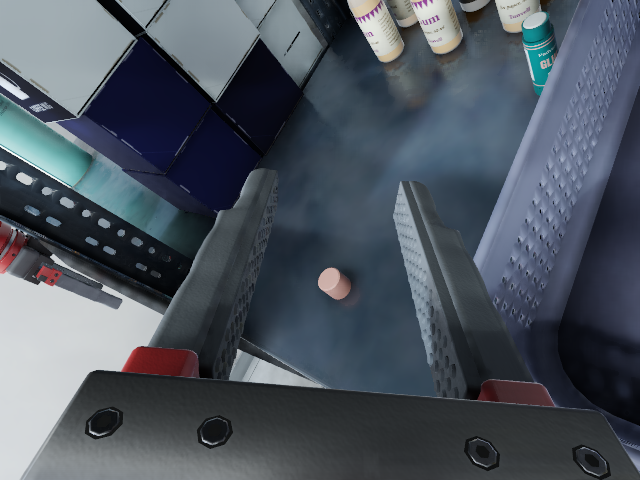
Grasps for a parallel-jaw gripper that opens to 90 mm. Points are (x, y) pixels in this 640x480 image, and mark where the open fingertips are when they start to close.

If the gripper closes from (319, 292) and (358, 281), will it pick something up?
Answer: Yes

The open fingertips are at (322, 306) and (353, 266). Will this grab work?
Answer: Yes

